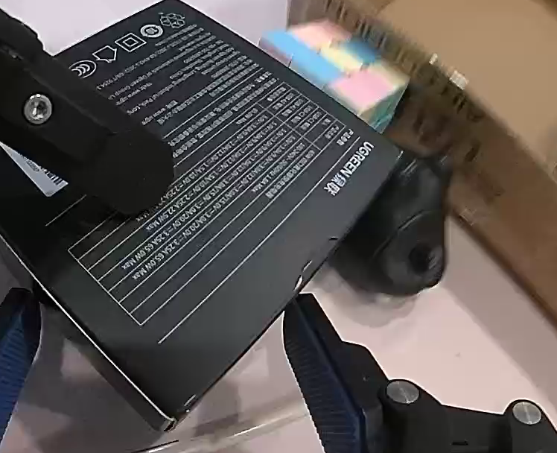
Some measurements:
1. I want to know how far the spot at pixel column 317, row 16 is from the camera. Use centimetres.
21.2 cm
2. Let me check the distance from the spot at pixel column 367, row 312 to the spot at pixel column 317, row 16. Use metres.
0.140 m
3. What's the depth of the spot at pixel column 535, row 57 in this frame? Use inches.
12.6 in
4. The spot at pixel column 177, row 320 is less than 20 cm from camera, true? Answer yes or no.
Yes
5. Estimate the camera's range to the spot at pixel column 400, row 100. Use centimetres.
20.5 cm
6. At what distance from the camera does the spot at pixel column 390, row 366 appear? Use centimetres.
17.6 cm
